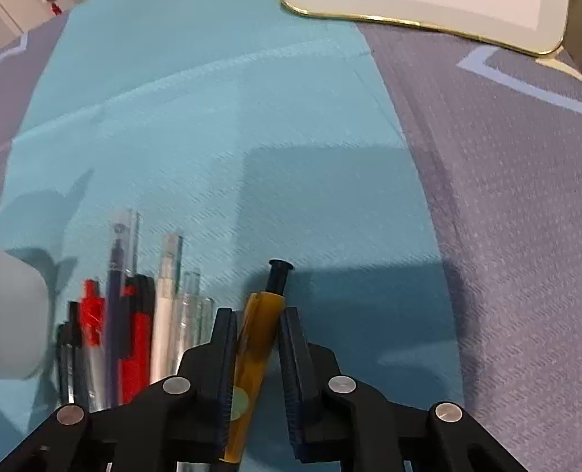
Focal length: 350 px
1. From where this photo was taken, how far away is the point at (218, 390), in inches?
Approx. 3.0 inches.
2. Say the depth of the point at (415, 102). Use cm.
Approx. 16.0 centimetres.
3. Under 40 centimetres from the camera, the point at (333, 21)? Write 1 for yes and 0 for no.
1
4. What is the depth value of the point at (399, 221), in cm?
Approx. 14.1 centimetres.
